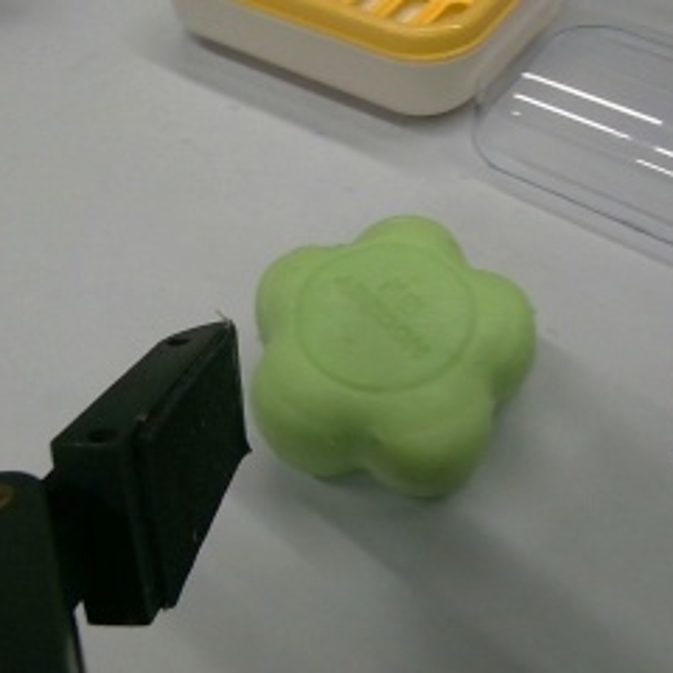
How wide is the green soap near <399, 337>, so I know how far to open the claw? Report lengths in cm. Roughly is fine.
6 centimeters
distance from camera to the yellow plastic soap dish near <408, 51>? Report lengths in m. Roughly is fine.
0.19 meters
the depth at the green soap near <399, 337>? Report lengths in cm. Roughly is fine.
12 centimeters
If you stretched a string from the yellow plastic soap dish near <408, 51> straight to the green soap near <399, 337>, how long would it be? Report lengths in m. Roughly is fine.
0.11 meters
